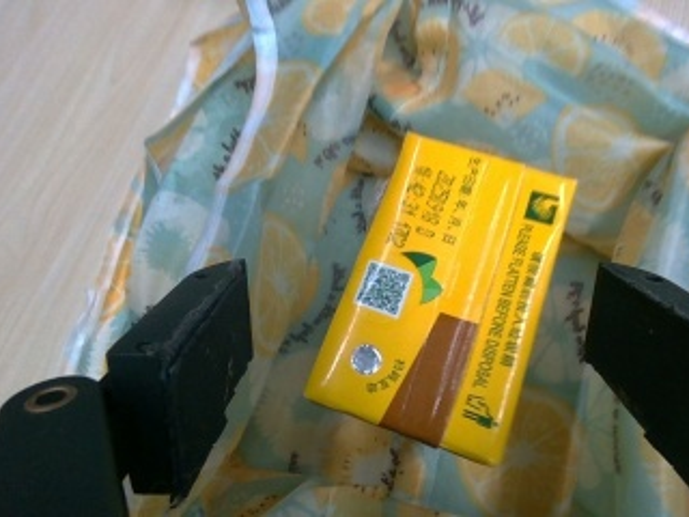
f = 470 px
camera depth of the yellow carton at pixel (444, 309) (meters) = 0.095
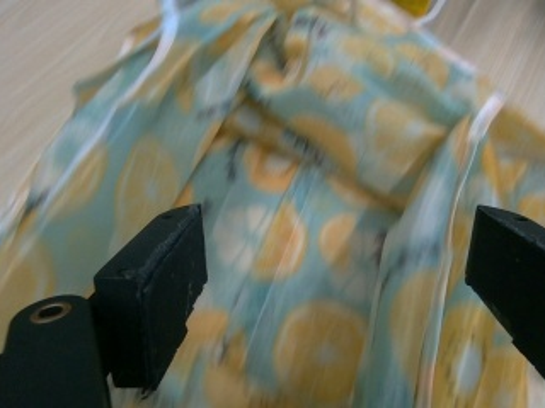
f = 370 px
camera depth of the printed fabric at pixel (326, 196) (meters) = 0.218
